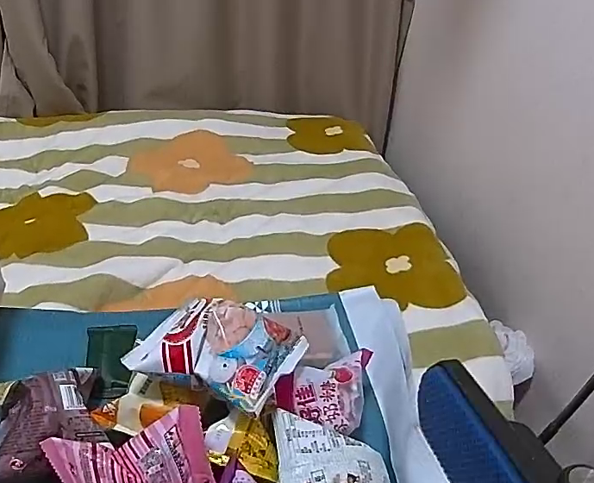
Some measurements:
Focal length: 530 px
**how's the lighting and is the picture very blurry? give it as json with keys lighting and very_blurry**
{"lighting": "evenly lit indoors", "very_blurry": false}

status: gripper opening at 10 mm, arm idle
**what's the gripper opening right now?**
10 mm

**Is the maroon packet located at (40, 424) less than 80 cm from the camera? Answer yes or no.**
yes

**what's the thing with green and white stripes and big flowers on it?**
it's a bed cover spread over a bed.

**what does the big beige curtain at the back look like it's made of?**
fabric

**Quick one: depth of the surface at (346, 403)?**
43.6 cm

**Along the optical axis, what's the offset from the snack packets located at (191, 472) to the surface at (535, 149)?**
61.7 cm

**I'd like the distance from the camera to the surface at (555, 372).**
88.1 cm

